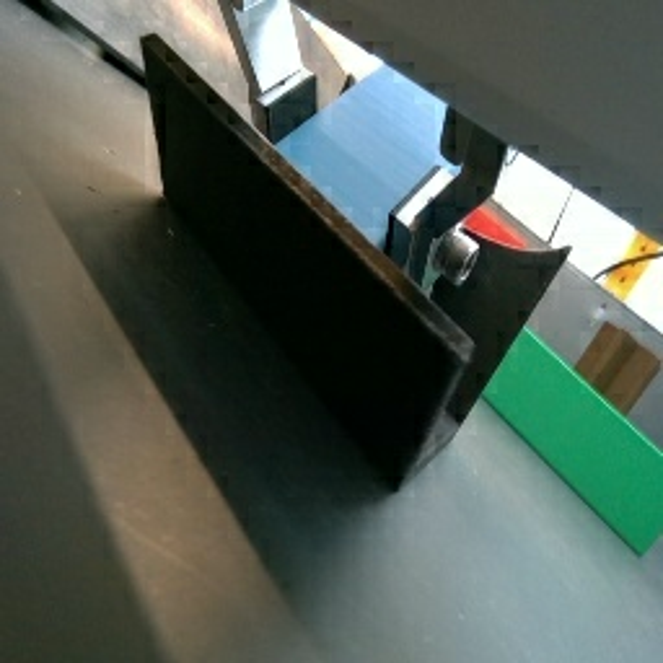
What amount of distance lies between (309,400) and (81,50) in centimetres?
24.3

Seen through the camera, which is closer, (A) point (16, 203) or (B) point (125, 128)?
(A) point (16, 203)

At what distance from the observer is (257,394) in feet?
0.321

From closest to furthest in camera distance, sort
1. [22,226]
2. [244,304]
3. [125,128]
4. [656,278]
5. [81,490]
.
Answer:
[81,490], [22,226], [244,304], [125,128], [656,278]

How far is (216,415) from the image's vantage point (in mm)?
82

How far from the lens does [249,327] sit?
12.3 cm

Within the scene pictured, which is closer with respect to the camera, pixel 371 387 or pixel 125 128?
pixel 371 387

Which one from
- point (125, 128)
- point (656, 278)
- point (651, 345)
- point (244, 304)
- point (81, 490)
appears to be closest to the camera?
point (81, 490)

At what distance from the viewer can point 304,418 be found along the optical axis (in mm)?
105

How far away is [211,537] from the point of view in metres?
0.061

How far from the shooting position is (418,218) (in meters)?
0.104

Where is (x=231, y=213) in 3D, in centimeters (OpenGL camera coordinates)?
(-2.7, 2.6, -11.9)

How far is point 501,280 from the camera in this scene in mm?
163

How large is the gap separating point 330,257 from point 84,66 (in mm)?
214

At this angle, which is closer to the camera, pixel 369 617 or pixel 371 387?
pixel 369 617

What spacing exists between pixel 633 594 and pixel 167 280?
23.1 cm

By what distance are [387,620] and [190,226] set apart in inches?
4.51

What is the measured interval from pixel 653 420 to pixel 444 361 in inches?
21.76

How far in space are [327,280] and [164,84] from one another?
7.4cm

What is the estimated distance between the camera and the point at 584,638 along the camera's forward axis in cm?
12.0

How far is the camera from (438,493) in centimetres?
12.6

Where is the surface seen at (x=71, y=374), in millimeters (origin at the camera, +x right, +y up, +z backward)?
(-41, -5, -65)

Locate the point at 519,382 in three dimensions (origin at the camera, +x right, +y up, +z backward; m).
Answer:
(0.145, -0.028, -0.298)
